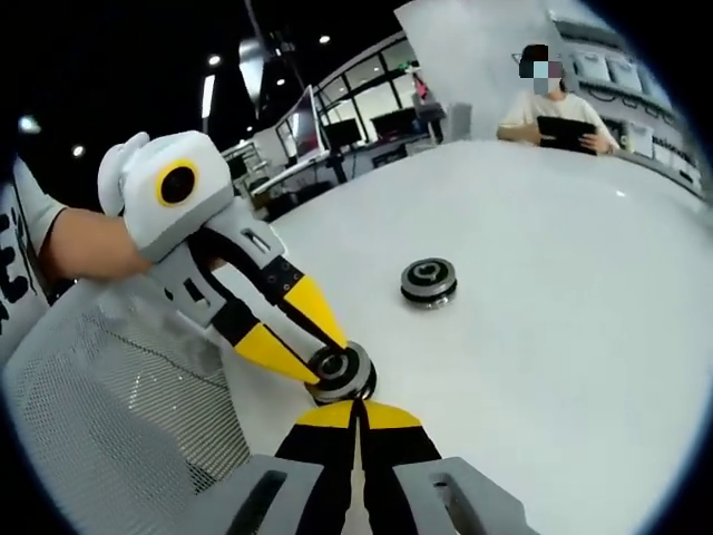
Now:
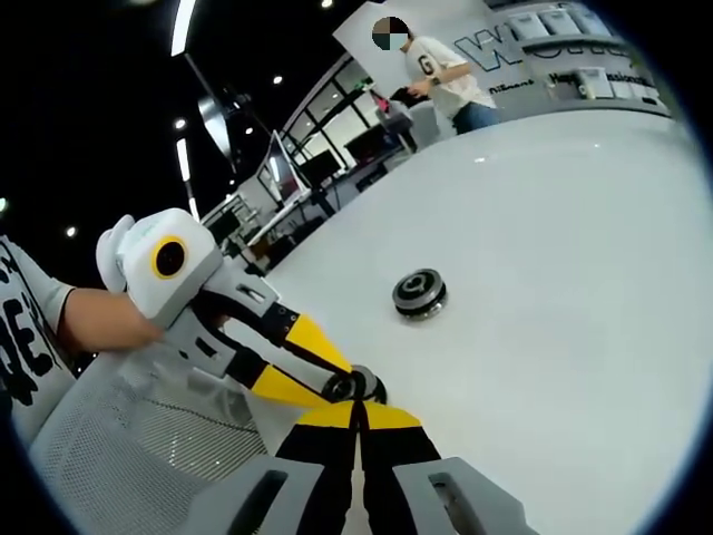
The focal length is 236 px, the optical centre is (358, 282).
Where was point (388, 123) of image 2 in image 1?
[421, 109]
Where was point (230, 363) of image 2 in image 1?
[217, 313]
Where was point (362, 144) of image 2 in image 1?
[389, 122]
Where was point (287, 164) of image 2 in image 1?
[313, 121]
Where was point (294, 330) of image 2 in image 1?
[295, 290]
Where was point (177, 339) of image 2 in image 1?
[165, 276]
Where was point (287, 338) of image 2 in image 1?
[286, 297]
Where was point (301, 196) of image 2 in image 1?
[318, 156]
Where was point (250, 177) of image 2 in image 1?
[268, 128]
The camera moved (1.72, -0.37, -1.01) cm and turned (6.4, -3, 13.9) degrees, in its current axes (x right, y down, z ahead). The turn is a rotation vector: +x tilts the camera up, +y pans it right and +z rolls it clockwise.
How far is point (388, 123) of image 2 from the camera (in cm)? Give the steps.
Match in image 1: (421, 109)
Lens distortion: too large to triangulate
Depth: about 203.3 cm
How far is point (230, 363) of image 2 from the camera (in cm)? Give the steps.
Match in image 1: (217, 313)
Lens distortion: too large to triangulate
Depth: about 12.5 cm
